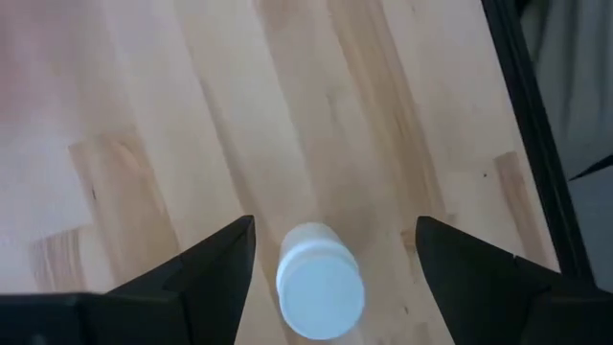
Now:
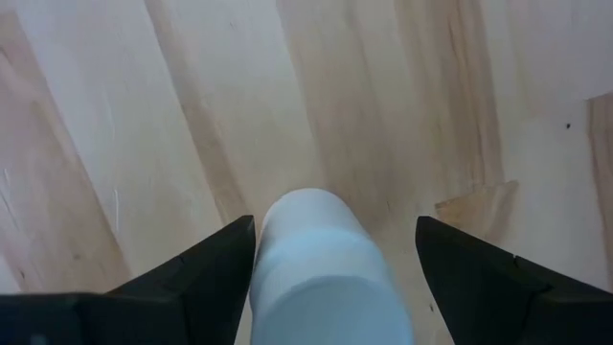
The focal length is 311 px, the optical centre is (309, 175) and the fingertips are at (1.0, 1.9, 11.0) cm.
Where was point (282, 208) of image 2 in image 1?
[292, 233]
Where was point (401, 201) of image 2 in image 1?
[375, 232]
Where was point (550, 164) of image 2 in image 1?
[476, 201]
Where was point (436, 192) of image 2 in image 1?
[398, 224]
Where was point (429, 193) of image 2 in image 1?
[394, 225]
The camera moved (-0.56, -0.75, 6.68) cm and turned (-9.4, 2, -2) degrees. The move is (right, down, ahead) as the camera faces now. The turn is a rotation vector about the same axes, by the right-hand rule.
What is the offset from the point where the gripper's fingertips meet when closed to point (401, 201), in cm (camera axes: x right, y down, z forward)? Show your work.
Same point in image 1: (375, 232)
Lens distortion: small
With the camera's turn undone = (375, 232) rotated by (9.4, -2, 2) degrees = (362, 182)
Parallax in x = 362 − 401 = -39 px
Pixels from centre = 362 − 309 = 53 px
Depth = (focal length × move right − pixels from centre × move ahead) ÷ parallax = (311 × (-0.56) − 53 × 6.68) ÷ (-39) = (-174.16 − 354.04) ÷ (-39) = -528.2 ÷ (-39) = 13.5 cm
Right of the camera = (x − centre x) × depth ÷ focal length = (401 − 309) × 13.5 ÷ 311 = 4.0 cm
Down from the camera = (y − centre y) × depth ÷ focal length = (201 − 175) × 13.5 ÷ 311 = 1.1 cm
Offset = (right, down, depth) − fingertips = (4.0, 1.1, 13.5) − (1.0, 1.9, 11.0) = (3.0, -0.8, 2.5) cm
Between the fingers? no
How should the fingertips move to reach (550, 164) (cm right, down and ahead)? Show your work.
Same point in image 1: (476, 201)
Lens distortion: small
With the camera's turn undone = (476, 201) rotated by (9.4, -2, 2) degrees = (462, 155)
Parallax in x = 462 − 550 = -88 px
Pixels from centre = 462 − 309 = 153 px
Depth = (focal length × move right − pixels from centre × move ahead) ÷ parallax = (311 × (-0.56) − 153 × 6.68) ÷ (-88) = (-174.16 − 1022.04) ÷ (-88) = -1196.2 ÷ (-88) = 13.6 cm
Right of the camera = (x − centre x) × depth ÷ focal length = (550 − 309) × 13.6 ÷ 311 = 10.5 cm
Down from the camera = (y − centre y) × depth ÷ focal length = (164 − 175) × 13.6 ÷ 311 = -0.5 cm
Offset = (right, down, depth) − fingertips = (10.5, -0.5, 13.6) − (1.0, 1.9, 11.0) = (9.5, -2.4, 2.6) cm
Between the fingers? no
